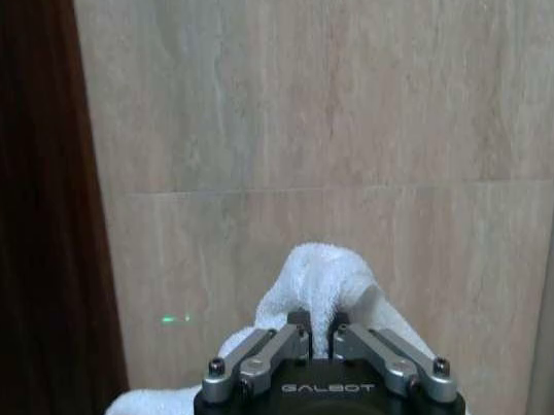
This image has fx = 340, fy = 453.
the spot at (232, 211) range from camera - 0.450 m
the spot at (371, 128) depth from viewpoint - 0.419 m
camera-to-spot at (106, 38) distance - 0.414 m
